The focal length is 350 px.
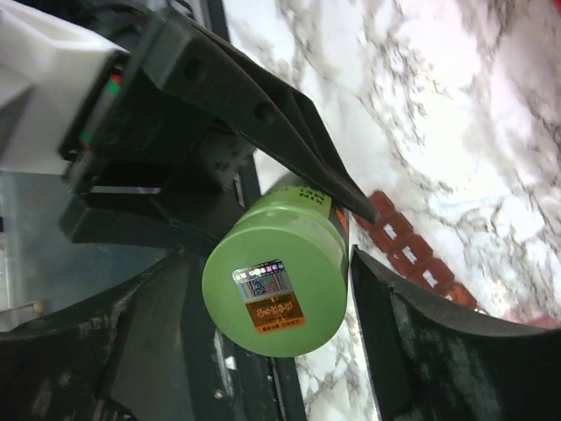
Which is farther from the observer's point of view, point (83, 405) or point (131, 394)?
point (131, 394)

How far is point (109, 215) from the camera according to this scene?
0.139 m

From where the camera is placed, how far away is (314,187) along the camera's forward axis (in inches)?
6.45

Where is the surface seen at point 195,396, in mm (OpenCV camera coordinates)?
(-114, 240, 447)

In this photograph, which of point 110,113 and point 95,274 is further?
point 95,274

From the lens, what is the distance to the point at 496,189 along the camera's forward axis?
32.8 cm

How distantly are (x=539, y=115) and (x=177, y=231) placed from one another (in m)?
0.344

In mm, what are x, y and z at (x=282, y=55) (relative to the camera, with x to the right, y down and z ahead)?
(0, -198, 434)

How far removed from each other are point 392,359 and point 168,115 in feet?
0.390

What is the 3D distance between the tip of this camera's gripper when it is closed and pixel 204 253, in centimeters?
4.0

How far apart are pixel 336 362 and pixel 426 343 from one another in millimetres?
341

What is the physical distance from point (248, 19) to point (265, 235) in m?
0.441

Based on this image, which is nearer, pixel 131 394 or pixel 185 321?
pixel 131 394

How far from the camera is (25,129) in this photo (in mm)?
119

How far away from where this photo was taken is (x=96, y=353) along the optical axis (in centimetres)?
7.5

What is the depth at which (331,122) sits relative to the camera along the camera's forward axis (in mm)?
401

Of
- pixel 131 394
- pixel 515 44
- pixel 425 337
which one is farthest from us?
pixel 515 44

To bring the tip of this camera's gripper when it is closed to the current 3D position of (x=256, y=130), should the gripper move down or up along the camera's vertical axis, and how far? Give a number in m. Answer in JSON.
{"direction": "up", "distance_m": 0.053}

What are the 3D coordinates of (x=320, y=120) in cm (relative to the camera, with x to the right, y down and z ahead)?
(2.0, -5.0, 18.8)

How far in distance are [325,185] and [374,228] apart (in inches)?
8.23

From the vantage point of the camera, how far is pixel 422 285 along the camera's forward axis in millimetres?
328

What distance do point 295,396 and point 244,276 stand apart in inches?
13.56

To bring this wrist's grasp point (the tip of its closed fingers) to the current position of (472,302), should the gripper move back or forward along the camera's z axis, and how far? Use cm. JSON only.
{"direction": "forward", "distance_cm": 16.1}

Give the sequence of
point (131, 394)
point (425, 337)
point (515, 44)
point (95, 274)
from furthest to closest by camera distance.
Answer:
point (95, 274), point (515, 44), point (131, 394), point (425, 337)

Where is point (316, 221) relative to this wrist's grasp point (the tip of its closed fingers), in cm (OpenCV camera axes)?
(1.8, -1.6, -2.3)

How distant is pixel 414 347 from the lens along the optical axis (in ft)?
0.249

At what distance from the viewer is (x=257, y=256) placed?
4.37 inches
